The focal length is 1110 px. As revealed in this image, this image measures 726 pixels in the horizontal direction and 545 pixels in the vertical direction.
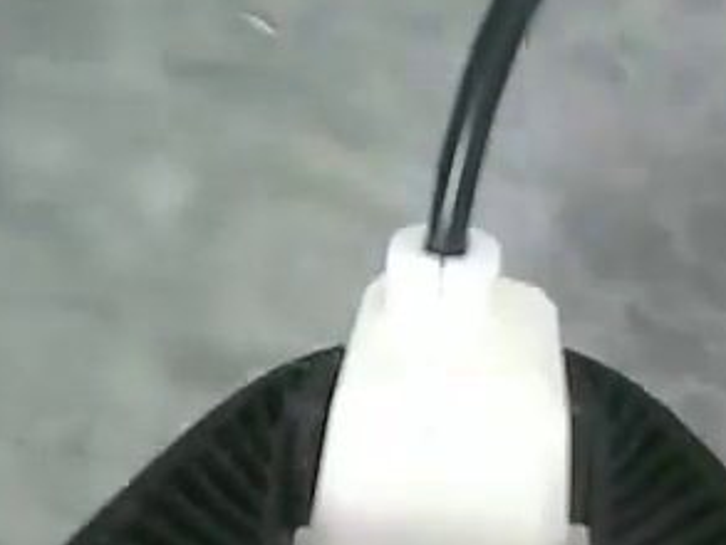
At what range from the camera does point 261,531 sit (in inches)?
4.05

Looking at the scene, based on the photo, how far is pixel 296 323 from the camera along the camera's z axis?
0.575 ft

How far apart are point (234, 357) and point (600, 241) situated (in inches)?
2.39

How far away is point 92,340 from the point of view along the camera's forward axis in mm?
182

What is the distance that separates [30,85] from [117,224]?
0.023 metres

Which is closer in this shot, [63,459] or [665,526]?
[665,526]

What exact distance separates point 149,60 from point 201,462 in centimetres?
6.7

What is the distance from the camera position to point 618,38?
0.473 ft

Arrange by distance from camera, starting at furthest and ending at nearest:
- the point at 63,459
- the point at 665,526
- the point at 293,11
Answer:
the point at 63,459, the point at 293,11, the point at 665,526

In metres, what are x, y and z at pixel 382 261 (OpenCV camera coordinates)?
(0.003, -0.002, 0.167)

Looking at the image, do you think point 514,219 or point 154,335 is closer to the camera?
point 514,219

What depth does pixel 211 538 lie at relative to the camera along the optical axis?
0.101m

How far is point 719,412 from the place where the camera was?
0.565 feet

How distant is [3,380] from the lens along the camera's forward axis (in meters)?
0.189

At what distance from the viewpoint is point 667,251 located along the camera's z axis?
0.522 feet

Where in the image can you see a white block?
[437, 506]

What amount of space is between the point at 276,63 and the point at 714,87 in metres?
0.060

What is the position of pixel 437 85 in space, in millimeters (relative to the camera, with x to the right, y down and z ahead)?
(10, -26, 152)
